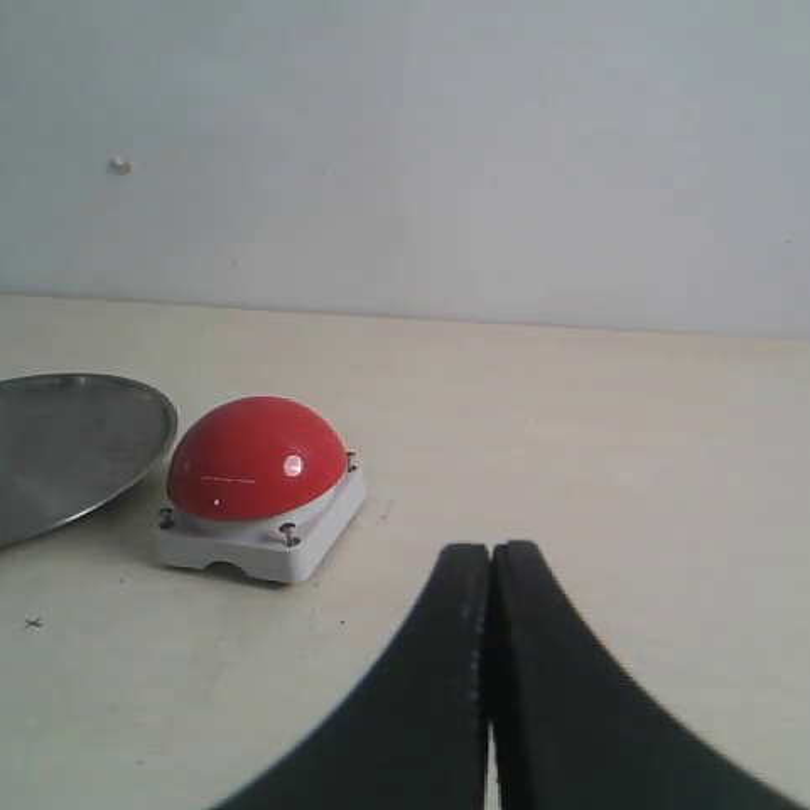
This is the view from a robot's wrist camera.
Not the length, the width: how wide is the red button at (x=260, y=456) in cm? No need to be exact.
9 cm
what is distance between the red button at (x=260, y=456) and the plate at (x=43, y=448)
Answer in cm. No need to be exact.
22 cm
